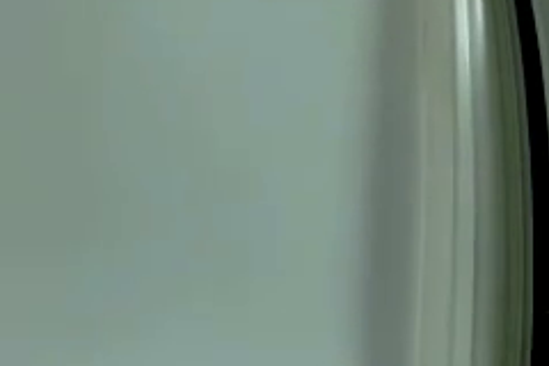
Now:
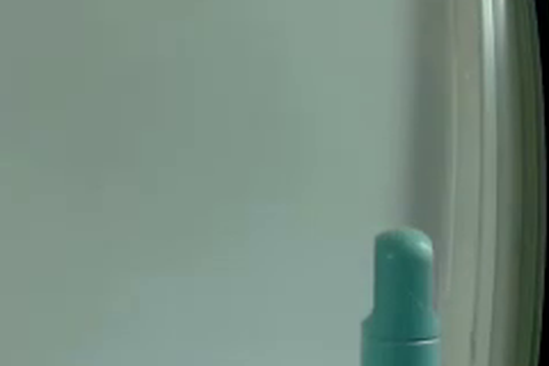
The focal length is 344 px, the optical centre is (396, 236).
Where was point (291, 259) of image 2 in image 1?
[216, 350]
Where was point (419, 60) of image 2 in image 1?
[381, 95]
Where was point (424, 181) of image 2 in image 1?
[385, 244]
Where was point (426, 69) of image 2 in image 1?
[389, 106]
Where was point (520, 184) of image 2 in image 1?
[502, 239]
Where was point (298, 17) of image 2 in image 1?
[231, 46]
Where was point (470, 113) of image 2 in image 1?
[441, 158]
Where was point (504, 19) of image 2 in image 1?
[483, 45]
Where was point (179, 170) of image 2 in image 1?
[79, 242]
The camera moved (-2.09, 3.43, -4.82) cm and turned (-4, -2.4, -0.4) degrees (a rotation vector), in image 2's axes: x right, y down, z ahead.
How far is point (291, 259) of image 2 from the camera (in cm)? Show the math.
Match in image 1: (216, 350)
Lens distortion: too large to triangulate
Depth ≈ 23.1 cm
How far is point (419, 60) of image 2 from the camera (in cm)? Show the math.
Match in image 1: (381, 95)
Lens distortion: too large to triangulate
Depth ≈ 28.6 cm
